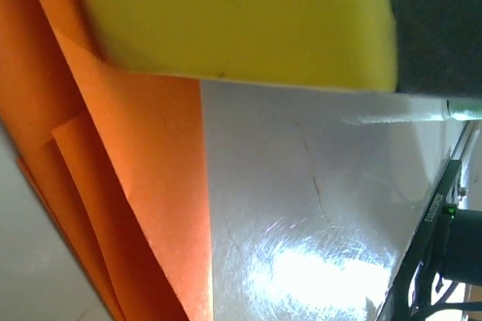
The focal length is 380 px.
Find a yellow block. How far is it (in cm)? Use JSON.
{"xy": [285, 35], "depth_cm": 4.4}
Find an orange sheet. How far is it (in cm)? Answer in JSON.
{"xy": [146, 117], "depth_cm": 6.8}
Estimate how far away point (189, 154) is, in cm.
7.8
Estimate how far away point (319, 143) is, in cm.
13.7
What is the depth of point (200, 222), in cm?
8.3
